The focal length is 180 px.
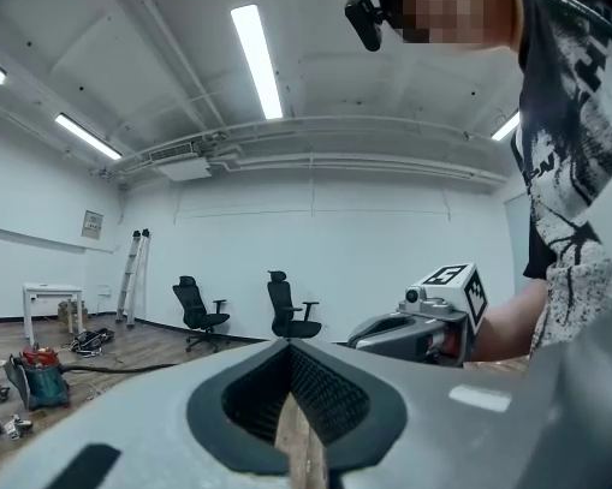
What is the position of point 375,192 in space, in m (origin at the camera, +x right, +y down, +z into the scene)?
(1.173, -0.864, 2.941)

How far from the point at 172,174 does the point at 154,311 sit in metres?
2.605

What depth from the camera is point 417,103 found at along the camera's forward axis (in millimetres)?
2307

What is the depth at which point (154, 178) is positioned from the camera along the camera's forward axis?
2991 mm

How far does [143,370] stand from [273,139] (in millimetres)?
3613

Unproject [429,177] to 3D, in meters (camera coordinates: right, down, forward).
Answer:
(2.311, -1.246, 2.991)

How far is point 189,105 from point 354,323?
3901mm

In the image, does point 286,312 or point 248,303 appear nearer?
point 286,312

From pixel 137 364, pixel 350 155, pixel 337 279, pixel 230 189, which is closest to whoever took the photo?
pixel 137 364

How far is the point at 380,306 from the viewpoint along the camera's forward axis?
8.543 ft

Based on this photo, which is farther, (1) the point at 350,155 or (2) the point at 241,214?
(2) the point at 241,214

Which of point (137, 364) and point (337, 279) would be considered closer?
point (137, 364)

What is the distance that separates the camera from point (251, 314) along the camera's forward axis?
2.621 meters

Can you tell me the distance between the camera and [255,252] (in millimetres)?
2780

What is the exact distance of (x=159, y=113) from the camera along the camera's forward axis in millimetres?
1893

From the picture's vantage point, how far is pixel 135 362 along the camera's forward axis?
1.295 metres

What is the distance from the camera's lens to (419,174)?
2.995 m

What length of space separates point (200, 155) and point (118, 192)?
2.671m

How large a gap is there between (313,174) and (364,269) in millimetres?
1771

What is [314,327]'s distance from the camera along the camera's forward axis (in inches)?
84.25

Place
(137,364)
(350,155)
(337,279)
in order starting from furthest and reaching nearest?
(337,279) > (350,155) > (137,364)

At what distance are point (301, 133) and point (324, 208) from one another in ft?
3.986

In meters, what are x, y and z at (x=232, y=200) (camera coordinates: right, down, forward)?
(-1.261, -0.788, 2.950)
